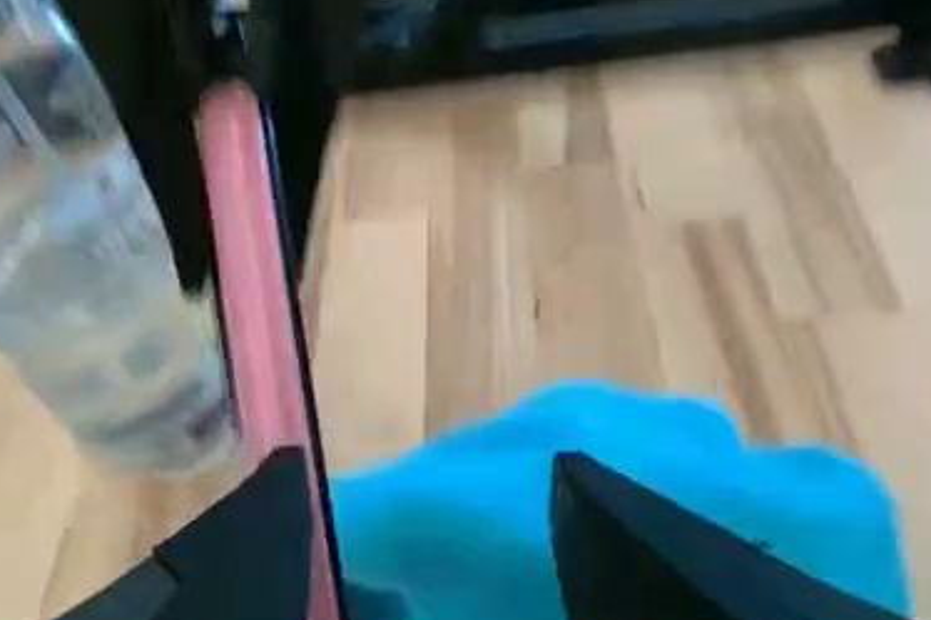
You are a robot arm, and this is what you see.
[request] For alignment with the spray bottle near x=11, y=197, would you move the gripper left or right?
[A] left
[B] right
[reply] [A]
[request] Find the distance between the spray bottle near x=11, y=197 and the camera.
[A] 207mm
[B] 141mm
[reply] [A]
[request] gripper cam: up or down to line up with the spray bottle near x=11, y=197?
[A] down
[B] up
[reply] [B]
